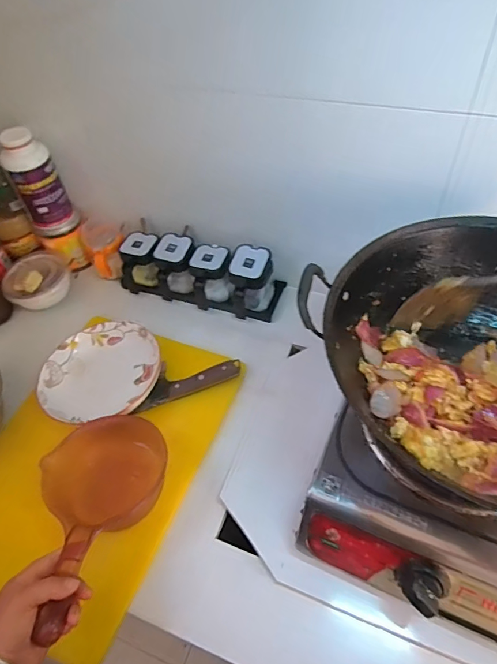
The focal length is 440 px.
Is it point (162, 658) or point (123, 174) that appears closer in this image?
point (123, 174)

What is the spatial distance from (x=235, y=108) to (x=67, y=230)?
413mm

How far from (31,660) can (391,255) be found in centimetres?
59.6

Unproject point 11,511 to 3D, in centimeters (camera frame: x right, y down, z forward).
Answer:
(-35.9, 27.2, 66.7)

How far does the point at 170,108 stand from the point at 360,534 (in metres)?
0.774

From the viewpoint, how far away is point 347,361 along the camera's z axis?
491 millimetres

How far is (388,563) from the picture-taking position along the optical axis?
0.498m

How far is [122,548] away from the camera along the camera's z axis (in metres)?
0.577

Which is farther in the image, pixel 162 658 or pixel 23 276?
pixel 162 658

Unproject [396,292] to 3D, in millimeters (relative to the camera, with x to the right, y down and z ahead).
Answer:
(194, -52, 575)

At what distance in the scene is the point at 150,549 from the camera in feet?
1.933

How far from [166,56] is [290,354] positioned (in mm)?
567

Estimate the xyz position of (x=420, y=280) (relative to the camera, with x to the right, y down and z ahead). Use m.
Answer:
(0.226, -0.067, 0.580)

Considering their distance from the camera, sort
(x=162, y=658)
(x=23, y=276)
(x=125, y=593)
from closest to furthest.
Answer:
(x=125, y=593), (x=23, y=276), (x=162, y=658)

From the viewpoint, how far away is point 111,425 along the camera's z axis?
65.8 cm

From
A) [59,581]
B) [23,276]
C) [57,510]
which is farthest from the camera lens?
[23,276]

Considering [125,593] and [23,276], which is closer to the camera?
[125,593]

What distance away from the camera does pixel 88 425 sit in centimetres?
64.8

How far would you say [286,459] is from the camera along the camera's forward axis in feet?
2.211

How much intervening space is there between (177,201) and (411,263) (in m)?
0.483

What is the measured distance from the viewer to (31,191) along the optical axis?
2.632ft

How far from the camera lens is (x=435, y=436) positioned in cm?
46.5

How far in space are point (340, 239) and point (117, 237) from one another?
17.85 inches
